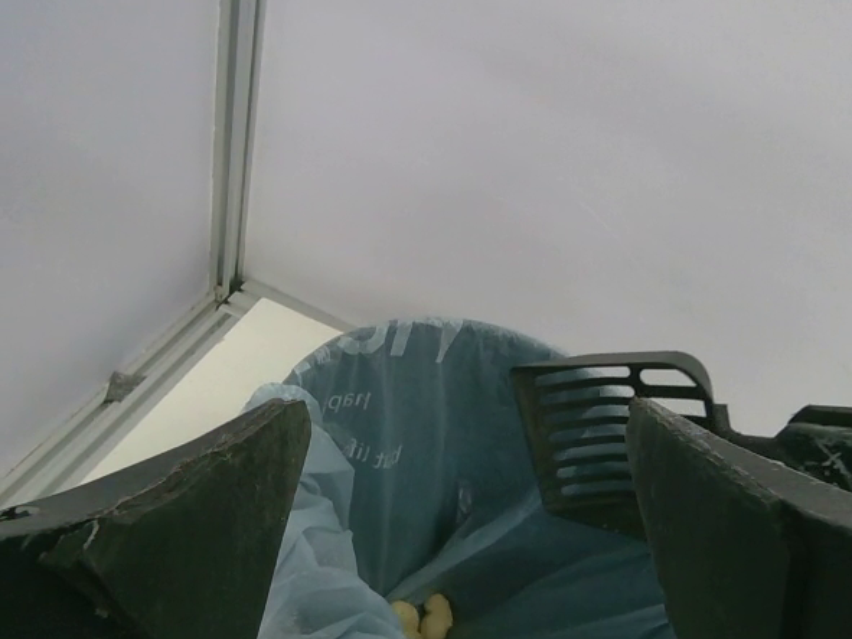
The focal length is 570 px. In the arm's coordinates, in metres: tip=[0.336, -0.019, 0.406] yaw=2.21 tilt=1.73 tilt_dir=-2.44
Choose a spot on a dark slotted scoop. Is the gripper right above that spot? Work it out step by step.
Dark slotted scoop: at (598, 426)
Where the gripper would land: (364, 591)
Offset right in the picture ≈ 0.110 m
Offset up in the picture ≈ 0.103 m
Picture right, in the arm's axes = (cos(yaw), sin(yaw)) = (cos(2.21), sin(2.21)) = (-0.597, 0.803)
Picture up, in the arm's axes = (-sin(yaw), cos(yaw)) = (-0.803, -0.597)
Move = offset right × picture right + offset up × picture up = 0.110 × (-0.597, 0.803) + 0.103 × (-0.803, -0.597) = (-0.148, 0.027) m
New position = tip + move = (0.336, -0.019) + (-0.148, 0.027) = (0.188, 0.008) m
Distance to move = √((-0.148)² + 0.027²) = 0.150 m
Lined up (within 0.02 m)? 0.150 ≥ 0.02, so no
